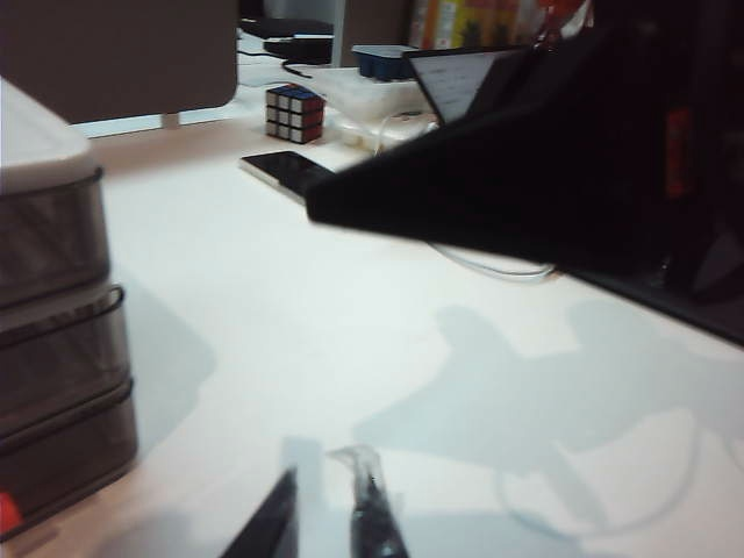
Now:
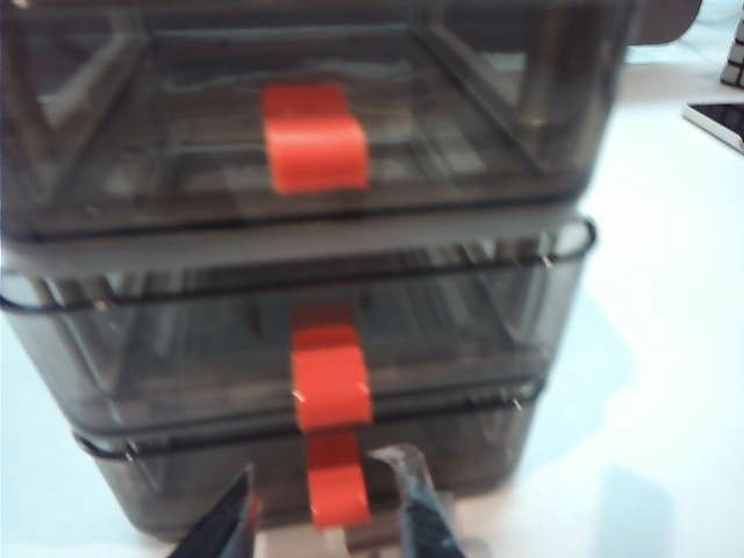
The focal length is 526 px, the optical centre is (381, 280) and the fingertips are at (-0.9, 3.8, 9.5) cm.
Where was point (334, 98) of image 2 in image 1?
out of view
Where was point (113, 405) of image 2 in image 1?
out of view
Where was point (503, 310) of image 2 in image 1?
[90, 350]
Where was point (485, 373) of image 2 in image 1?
[84, 395]
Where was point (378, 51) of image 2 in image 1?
out of view
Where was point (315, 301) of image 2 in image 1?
out of view
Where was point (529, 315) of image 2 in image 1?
[104, 350]
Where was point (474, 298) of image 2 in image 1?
[70, 346]
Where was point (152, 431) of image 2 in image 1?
out of view
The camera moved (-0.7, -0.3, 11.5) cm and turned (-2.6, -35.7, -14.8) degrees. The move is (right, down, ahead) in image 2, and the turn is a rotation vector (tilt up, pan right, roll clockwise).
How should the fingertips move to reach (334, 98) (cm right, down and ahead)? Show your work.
In image 1: out of view, so can't triangulate
Depth by eye ~ 9.9 cm
Right of the camera = (x - centre x) * depth / focal length = (334 - 381) * 9.9 / 526 = -0.9 cm
Down from the camera = (y - centre y) * depth / focal length = (98 - 280) * 9.9 / 526 = -3.4 cm
From the fingertips = (right, down, depth) - fingertips = (-0.9, -3.4, 9.9) - (-0.9, 3.8, 9.5) = (0.0, -7.2, 0.4) cm
Between the fingers? no
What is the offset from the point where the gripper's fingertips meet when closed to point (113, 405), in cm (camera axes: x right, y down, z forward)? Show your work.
In image 1: out of view, so can't triangulate
Depth by eye ~ 13.3 cm
Right of the camera = (x - centre x) * depth / focal length = (113 - 381) * 13.3 / 526 = -6.8 cm
Down from the camera = (y - centre y) * depth / focal length = (405 - 280) * 13.3 / 526 = 3.2 cm
From the fingertips = (right, down, depth) - fingertips = (-6.8, 3.2, 13.3) - (-0.9, 3.8, 9.5) = (-5.9, -0.6, 3.8) cm
Between the fingers? no
